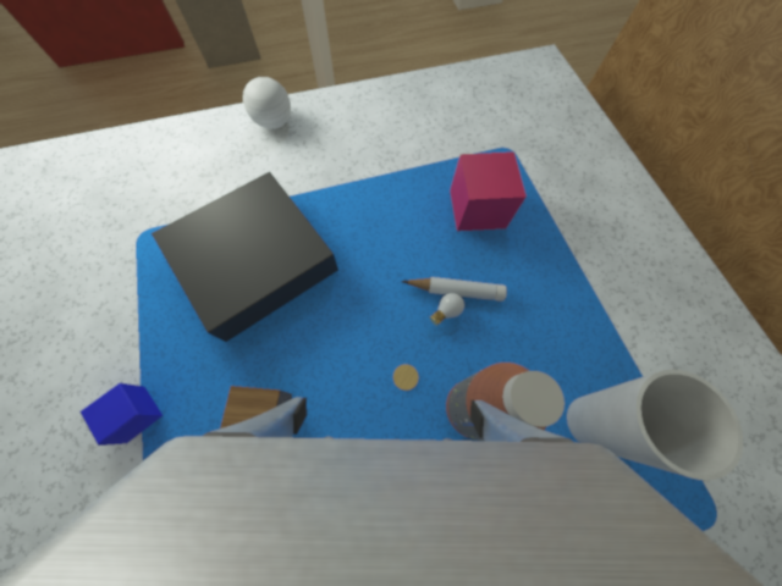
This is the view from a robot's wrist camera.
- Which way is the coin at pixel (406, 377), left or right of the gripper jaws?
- Right
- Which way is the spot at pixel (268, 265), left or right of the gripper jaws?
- Left
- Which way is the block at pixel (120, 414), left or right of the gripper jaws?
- Left
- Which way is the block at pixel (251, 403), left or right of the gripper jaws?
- Left
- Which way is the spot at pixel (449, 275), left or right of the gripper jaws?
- Right
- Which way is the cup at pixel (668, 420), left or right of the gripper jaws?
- Right
